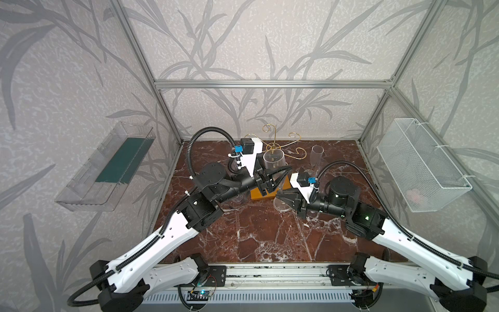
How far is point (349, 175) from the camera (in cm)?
106.5
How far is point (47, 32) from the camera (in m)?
0.516
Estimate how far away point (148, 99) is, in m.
0.953
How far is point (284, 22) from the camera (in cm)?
78.7
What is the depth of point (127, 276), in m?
0.383
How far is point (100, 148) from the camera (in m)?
0.667
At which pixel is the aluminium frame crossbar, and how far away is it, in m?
(367, 83), 0.955 m
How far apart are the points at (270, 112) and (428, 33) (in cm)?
76.0
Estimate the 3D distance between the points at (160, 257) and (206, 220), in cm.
12.4
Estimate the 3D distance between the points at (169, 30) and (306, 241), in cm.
107.3
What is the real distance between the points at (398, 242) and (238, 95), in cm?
91.4
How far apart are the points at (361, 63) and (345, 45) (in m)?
0.129
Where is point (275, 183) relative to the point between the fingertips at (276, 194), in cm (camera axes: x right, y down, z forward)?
-1.1, -4.9, -11.2
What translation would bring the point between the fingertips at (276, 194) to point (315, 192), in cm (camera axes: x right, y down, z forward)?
9.7, -2.2, -9.3
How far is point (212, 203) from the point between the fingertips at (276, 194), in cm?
22.4
